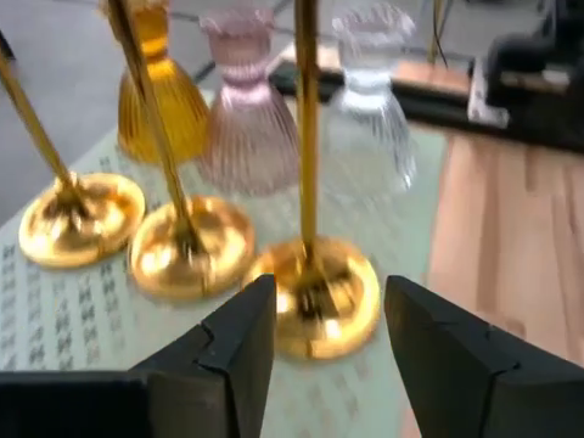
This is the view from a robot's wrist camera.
Prompt: Can you tell if the spot at <582, 269> is closer to the camera than the spot at <169, 292>?
Response: No

Prompt: Can you tell how far the spot at <529, 243> is from the camera, in metres? No need to be exact.
Response: 0.40 m

Prompt: Find the depth of the spot at <110, 85>. I need it in metres. No need to be exact.
Response: 2.23 m

Prompt: Identify whichever of the spot at <523, 243> and the spot at <344, 282> lies farther from the camera.
Response: The spot at <523, 243>

Prompt: I want to know how far the spot at <287, 398> is from the camera. I need it in metres. No need to be exact.
Response: 0.17 m

